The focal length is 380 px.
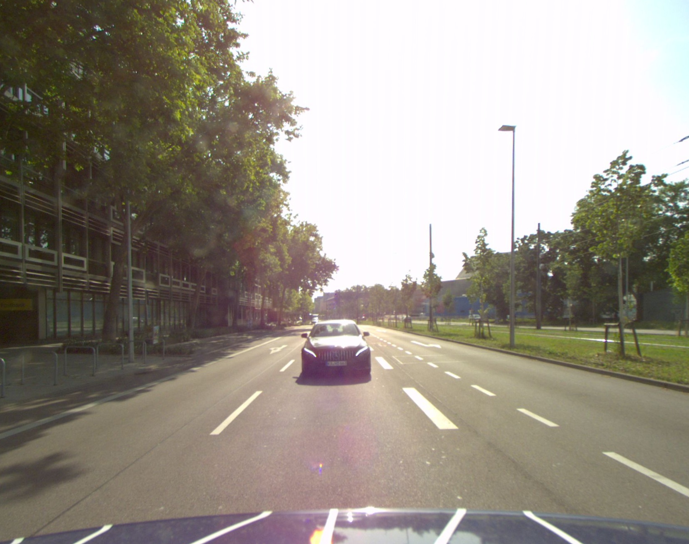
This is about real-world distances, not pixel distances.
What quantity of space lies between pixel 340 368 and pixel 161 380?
5583 millimetres

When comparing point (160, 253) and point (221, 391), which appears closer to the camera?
point (221, 391)

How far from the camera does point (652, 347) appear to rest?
14707 millimetres

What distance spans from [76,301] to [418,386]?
81.8ft

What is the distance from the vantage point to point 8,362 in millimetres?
13721

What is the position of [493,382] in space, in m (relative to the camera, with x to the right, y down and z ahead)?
(3.51, 2.63, 8.79)

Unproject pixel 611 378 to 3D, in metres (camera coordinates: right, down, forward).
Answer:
(5.86, 2.37, 8.26)

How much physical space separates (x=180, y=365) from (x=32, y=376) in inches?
178

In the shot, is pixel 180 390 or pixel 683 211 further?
pixel 683 211

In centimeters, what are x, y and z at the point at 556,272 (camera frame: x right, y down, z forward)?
(3570, 35, 6560)

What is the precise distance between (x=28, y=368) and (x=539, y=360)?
16.9 meters

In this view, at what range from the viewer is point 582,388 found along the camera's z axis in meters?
7.86

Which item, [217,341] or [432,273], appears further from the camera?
[432,273]

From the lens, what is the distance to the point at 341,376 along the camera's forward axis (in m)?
10.0

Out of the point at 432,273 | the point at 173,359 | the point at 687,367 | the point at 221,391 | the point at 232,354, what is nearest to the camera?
the point at 221,391

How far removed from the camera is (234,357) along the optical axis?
1669 centimetres

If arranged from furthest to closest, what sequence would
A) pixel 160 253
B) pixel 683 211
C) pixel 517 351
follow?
pixel 683 211, pixel 160 253, pixel 517 351

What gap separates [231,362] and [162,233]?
14.5 meters

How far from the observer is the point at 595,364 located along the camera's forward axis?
10.1 m

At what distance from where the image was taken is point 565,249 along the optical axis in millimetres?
62288

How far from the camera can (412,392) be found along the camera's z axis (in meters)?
7.78

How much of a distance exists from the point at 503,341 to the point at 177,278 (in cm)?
3592

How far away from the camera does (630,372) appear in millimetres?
8866
